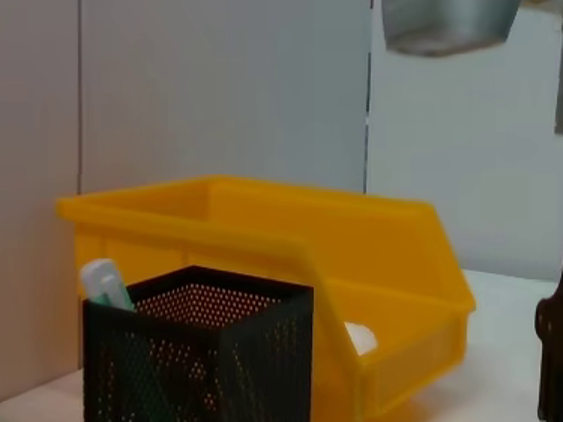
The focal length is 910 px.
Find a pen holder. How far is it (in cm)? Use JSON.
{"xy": [197, 376], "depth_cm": 36.3}
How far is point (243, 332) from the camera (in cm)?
37.1
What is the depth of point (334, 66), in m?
0.876
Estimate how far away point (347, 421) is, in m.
0.466
